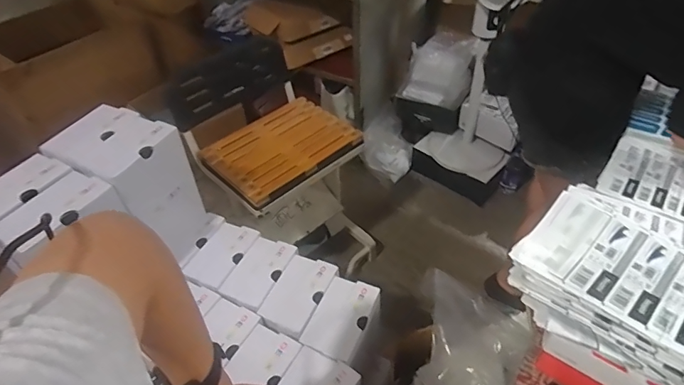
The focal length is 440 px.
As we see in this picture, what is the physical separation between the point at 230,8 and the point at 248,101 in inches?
14.78

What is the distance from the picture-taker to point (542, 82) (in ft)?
3.039

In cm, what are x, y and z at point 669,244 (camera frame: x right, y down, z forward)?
(38.9, 6.2, 52.2)

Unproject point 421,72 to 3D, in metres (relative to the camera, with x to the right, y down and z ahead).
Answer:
(0.302, -0.459, 1.672)

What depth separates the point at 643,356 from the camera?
17.71 inches

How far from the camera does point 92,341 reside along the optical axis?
0.737ft

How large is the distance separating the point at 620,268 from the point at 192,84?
1.048 meters

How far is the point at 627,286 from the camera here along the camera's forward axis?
19.55 inches

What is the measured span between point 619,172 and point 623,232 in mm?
293

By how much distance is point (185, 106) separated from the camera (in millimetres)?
1180

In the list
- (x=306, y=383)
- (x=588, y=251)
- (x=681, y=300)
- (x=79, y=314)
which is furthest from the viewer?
(x=306, y=383)

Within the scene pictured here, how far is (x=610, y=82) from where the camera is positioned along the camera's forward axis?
34.37 inches

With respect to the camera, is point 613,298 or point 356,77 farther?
point 356,77

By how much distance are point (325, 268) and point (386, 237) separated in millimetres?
799

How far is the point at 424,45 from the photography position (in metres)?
1.715

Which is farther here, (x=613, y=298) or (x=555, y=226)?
(x=555, y=226)

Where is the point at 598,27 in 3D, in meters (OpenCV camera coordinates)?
(0.501, -0.323, 0.858)

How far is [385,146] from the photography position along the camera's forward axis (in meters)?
1.830

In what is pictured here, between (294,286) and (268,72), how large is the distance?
66.6 cm

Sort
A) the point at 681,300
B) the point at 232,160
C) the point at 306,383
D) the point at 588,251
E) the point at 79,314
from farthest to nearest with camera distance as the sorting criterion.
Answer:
the point at 232,160
the point at 306,383
the point at 588,251
the point at 681,300
the point at 79,314

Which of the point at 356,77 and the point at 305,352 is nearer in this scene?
the point at 305,352

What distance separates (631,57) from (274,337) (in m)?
0.866

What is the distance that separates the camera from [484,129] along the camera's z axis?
5.442ft
